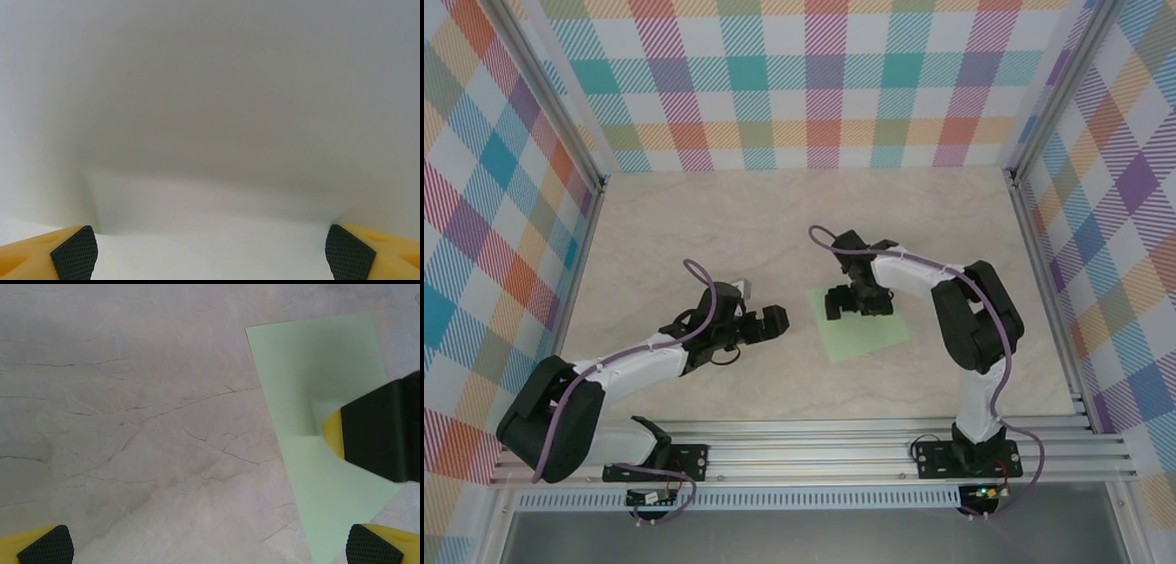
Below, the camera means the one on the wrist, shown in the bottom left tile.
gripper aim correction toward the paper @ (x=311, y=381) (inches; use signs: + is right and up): [3, 0]
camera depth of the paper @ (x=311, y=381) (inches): 9
